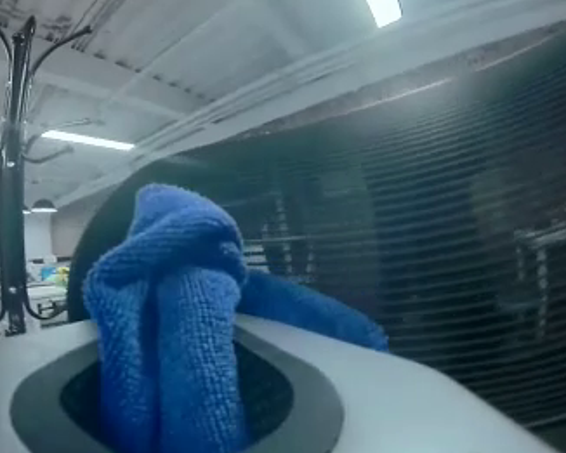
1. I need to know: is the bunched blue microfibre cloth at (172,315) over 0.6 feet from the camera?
no
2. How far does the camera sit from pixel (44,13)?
about 3.3 feet
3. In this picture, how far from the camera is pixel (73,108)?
about 8.0 feet
